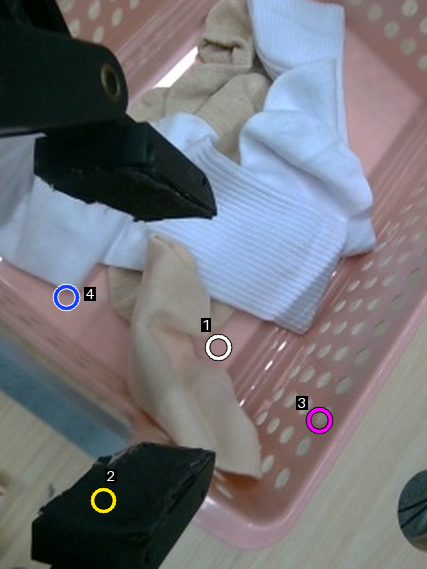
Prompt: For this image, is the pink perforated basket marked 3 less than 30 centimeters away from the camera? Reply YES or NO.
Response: YES

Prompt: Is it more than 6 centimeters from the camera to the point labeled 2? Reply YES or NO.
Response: YES

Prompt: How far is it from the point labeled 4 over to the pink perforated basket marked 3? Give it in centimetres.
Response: 14.1

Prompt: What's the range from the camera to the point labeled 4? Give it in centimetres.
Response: 20.7

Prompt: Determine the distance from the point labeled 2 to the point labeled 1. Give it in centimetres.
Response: 14.7

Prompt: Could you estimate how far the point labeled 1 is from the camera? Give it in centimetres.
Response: 21.9

